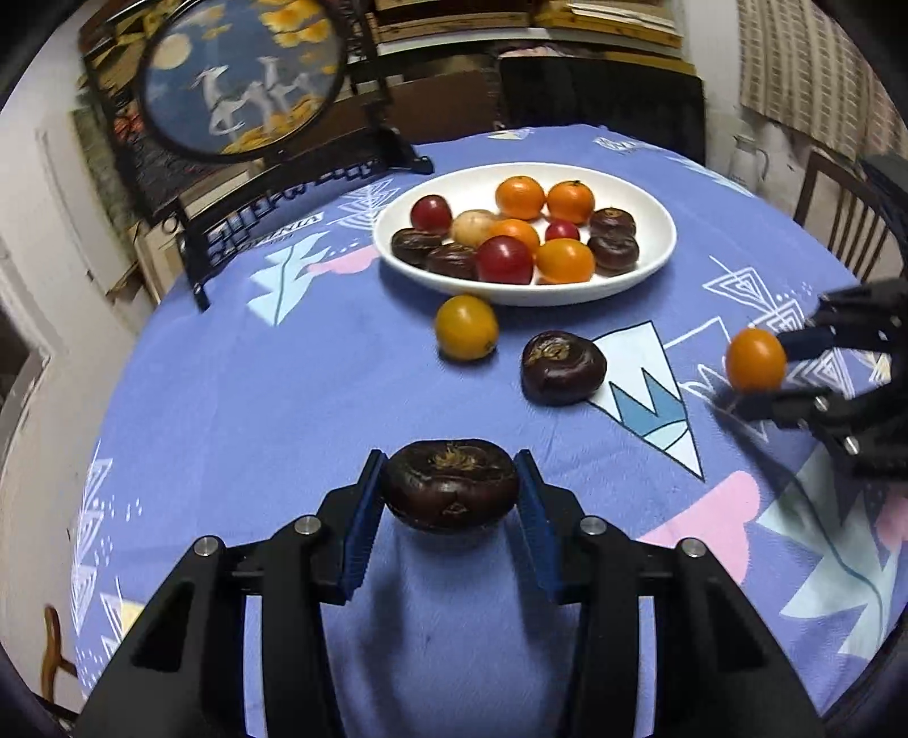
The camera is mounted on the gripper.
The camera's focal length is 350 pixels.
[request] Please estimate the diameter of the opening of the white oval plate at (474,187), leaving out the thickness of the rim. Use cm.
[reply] 25 cm
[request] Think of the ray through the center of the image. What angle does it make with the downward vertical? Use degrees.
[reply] 42°
